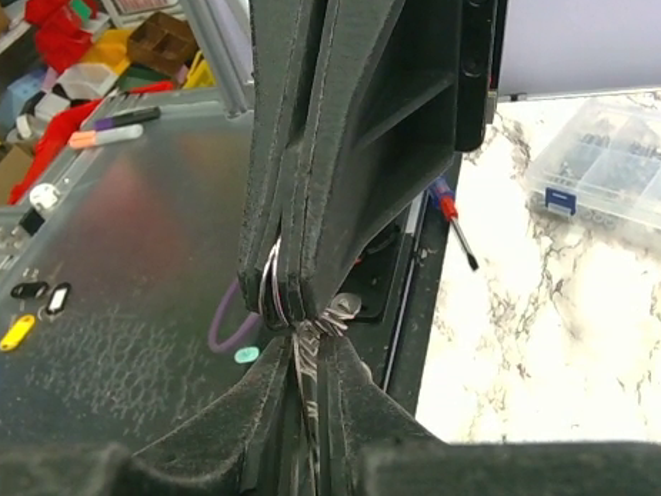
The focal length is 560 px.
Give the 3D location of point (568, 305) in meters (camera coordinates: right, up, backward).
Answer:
(0.195, -0.047, -0.453)

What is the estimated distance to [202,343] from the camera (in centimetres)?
52.8

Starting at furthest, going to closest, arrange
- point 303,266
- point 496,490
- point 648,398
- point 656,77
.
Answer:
point 656,77 → point 648,398 → point 303,266 → point 496,490

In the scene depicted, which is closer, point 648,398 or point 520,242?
point 648,398

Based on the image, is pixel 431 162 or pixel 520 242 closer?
pixel 431 162

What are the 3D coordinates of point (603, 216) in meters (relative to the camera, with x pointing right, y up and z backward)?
(0.235, 0.027, -0.480)

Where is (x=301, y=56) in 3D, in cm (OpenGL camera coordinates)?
(-0.6, 3.9, -11.7)

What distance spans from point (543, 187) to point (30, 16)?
7.660ft

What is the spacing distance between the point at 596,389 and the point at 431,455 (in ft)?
1.38

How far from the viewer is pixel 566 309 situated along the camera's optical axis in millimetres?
450

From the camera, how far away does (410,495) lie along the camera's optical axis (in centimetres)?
3.1

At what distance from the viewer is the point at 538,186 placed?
505 millimetres

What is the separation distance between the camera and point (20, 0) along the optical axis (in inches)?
92.10

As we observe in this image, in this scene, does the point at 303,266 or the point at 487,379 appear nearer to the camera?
the point at 303,266

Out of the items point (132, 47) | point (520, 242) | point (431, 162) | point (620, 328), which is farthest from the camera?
point (132, 47)

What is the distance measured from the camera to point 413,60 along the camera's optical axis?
0.15 metres

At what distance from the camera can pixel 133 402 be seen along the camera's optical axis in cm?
50.3

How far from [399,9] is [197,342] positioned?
0.46m

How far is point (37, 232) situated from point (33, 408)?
29.7 cm

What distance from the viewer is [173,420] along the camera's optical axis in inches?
18.71

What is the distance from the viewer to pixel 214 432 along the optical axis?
81mm

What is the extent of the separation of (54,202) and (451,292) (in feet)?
1.90

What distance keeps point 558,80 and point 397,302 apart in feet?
1.27
